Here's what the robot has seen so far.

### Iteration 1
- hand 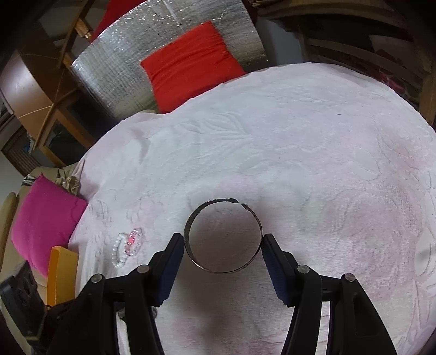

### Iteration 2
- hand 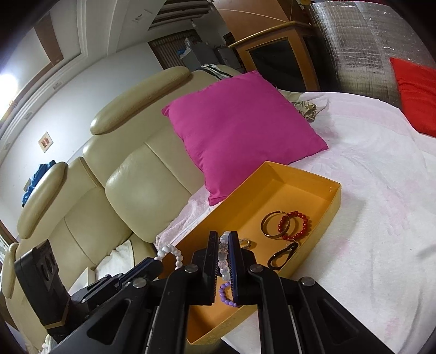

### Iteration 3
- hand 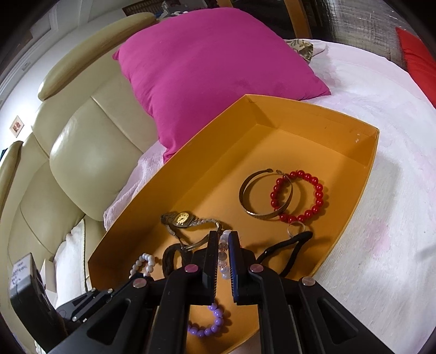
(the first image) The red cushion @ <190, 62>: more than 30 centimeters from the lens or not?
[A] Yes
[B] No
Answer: [A] Yes
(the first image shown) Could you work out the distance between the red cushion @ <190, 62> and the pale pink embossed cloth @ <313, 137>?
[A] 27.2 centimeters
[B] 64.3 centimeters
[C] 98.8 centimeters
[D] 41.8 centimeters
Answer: [B] 64.3 centimeters
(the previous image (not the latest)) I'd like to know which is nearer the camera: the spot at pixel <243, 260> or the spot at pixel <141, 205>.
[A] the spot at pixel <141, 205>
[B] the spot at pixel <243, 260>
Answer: [B] the spot at pixel <243, 260>
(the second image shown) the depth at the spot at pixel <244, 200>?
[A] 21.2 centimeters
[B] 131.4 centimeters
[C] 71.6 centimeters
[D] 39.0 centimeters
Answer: [D] 39.0 centimeters
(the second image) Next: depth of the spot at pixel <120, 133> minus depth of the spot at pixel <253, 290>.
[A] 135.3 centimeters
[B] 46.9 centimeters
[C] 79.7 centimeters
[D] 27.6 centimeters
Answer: [B] 46.9 centimeters
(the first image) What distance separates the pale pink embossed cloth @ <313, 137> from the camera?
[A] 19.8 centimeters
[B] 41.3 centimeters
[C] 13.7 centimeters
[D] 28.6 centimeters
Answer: [A] 19.8 centimeters
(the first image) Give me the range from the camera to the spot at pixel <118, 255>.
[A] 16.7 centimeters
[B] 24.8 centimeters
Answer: [B] 24.8 centimeters
